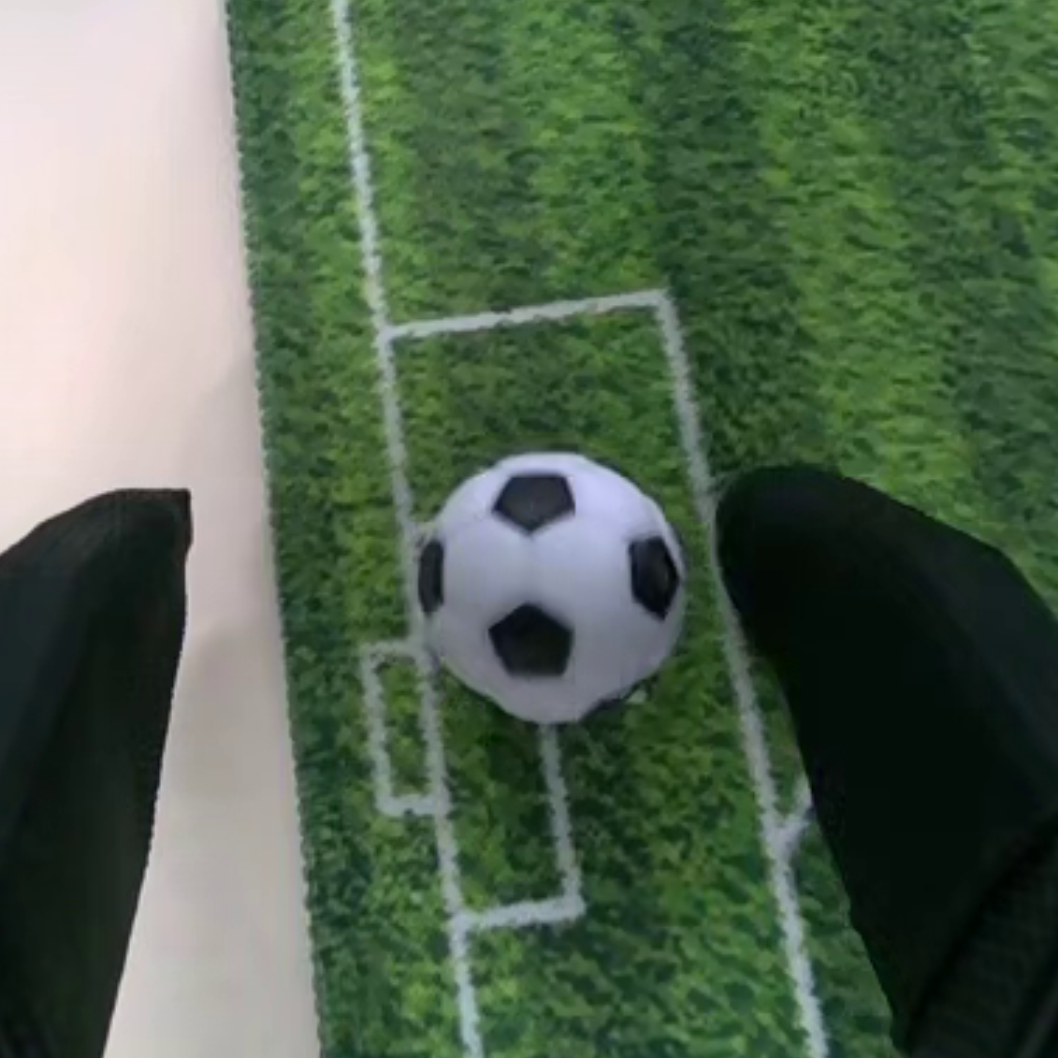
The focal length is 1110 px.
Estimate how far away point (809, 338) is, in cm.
11.4
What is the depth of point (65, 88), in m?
0.132
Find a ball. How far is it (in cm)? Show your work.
Pixel: (548, 571)
Opposite edges: (440, 511), (664, 660)
Size in pixels = sqrt((664 - 440)^2 + (660 - 511)^2) = 269 px
Actual size: about 2.4 cm
Distance = focal length * actual size / size in pixels = 1110 * 2.4 / 269 = 9.9 cm
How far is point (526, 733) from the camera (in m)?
0.105
